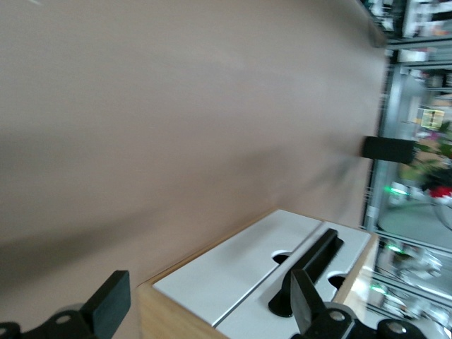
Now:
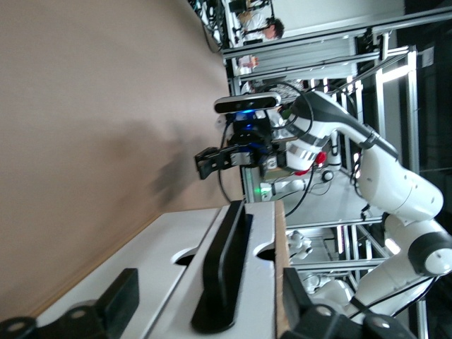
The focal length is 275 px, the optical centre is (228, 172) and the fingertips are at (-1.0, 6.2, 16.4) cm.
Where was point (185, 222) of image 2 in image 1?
[291, 224]
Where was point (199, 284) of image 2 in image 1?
[281, 282]
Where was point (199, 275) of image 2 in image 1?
[283, 276]
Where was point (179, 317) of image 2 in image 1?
[264, 296]
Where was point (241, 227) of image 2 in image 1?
[329, 249]
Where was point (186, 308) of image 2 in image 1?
[269, 293]
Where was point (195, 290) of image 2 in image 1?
[278, 284]
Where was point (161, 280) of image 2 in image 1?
[261, 266]
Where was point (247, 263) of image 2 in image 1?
[318, 281]
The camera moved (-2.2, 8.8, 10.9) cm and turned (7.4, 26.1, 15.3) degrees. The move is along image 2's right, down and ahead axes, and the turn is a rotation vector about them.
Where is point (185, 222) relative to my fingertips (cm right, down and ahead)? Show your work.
Same point in image 1: (291, 224)
Lens distortion: small
Without the rotation = (291, 224) rotated by (-7.4, -26.1, -15.3) degrees = (182, 259)
Disparity in y = 259 - 222 = 37 px
Pixels from centre = 259 - 172 = 87 px
Depth = (focal length * move down - pixels from centre * move ahead) / disparity = (275 * 8.8 - 87 * 10.9) / 37 = (2420 - 948.3) / 37 = 1471.7 / 37 = 39.8 cm
Right of the camera = (x - centre x) * depth / focal length = (185 - 228) * 39.8 / 275 = -6.2 cm
Down from the camera = (y - centre y) * depth / focal length = (222 - 172) * 39.8 / 275 = 7.2 cm
Offset = (right, down, depth) - fingertips = (-6.2, 7.2, 39.8) - (-1.0, 6.2, 16.4) = (-5.2, 1.0, 23.4) cm
If I closed now, would that point be between the fingertips? no
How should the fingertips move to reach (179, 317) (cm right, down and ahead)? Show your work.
Same point in image 1: (264, 296)
Lens distortion: small
Without the rotation = (264, 296) rotated by (-7.4, -26.1, -15.3) degrees = (175, 346)
Disparity in y = 346 - 317 = 29 px
Pixels from centre = 346 - 172 = 174 px
Depth = (focal length * move down - pixels from centre * move ahead) / disparity = (275 * 8.8 - 174 * 10.9) / 29 = (2420 - 1896.6) / 29 = 523.4 / 29 = 18.0 cm
Right of the camera = (x - centre x) * depth / focal length = (179 - 228) * 18.0 / 275 = -3.2 cm
Down from the camera = (y - centre y) * depth / focal length = (317 - 172) * 18.0 / 275 = 9.5 cm
Offset = (right, down, depth) - fingertips = (-3.2, 9.5, 18.0) - (-1.0, 6.2, 16.4) = (-2.2, 3.3, 1.6) cm
If I closed now, would that point be between the fingertips? no
